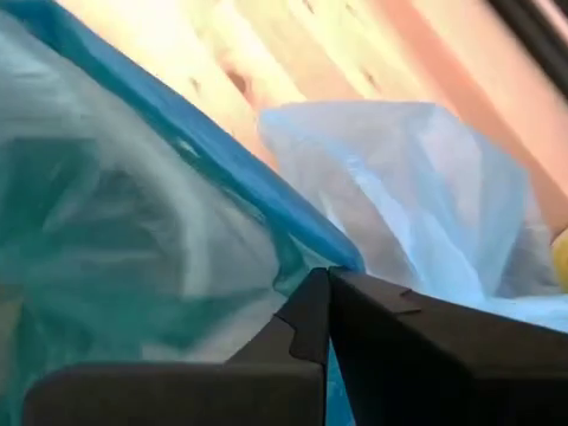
The z-distance from the camera to the spot at (x=407, y=66) is 35 cm.
The photo places the spot at (x=249, y=78) at a depth of 37 cm.
The spot at (x=469, y=388) and the spot at (x=407, y=66) are 37 cm apart.
The spot at (x=381, y=85) and the spot at (x=567, y=82) sit about 16 cm from each other.
